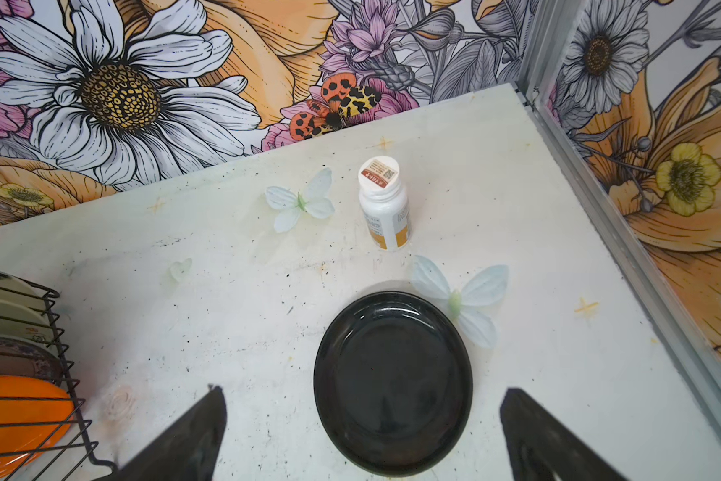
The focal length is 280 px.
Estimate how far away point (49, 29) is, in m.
0.300
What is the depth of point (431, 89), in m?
0.440
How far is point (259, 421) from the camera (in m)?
0.292
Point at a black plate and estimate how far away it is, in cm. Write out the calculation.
Location: (392, 374)
Opposite edges: (314, 383), (472, 383)
Apparent size = 472 - 314 = 158 px
Actual size: about 15.0 cm
Distance = focal length * actual size / apparent size = 280 * 15.0 / 158 = 26.6 cm
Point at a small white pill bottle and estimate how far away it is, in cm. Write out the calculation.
Location: (381, 196)
Opposite edges: (362, 210), (407, 196)
Apparent size = sqrt((407 - 362)^2 + (210 - 196)^2) = 47 px
Actual size: about 4.5 cm
Distance = focal length * actual size / apparent size = 280 * 4.5 / 47 = 26.8 cm
